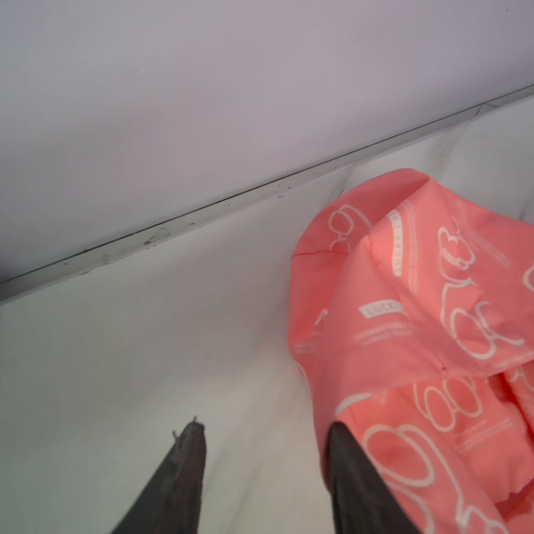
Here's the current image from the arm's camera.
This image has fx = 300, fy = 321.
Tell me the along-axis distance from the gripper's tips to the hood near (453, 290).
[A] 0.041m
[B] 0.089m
B
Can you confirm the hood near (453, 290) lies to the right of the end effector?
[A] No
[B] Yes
B
